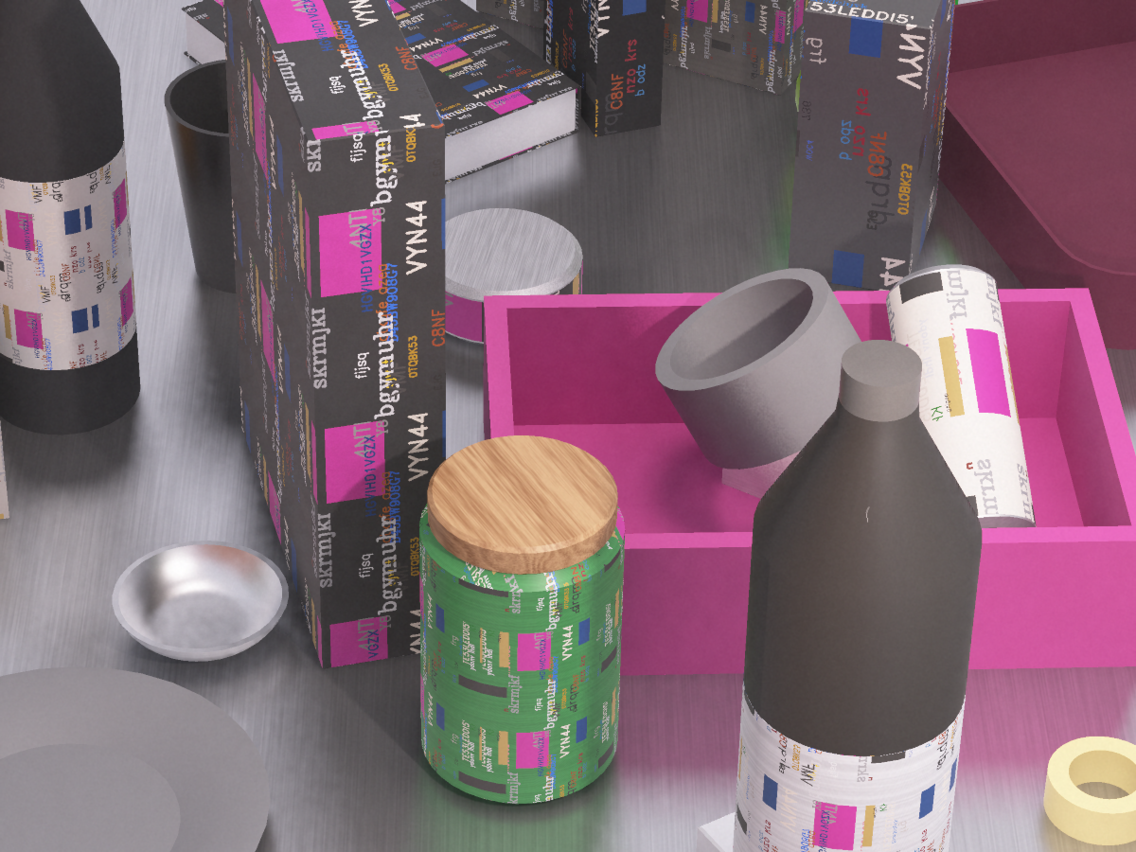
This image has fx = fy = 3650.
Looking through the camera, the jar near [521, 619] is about 5 ft away.
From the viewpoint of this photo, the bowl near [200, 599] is 6 ft away.
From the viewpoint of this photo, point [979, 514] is 5 ft away.
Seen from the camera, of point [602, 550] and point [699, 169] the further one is point [699, 169].
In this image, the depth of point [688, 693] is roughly 5 ft.
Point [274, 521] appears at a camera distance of 6 ft.
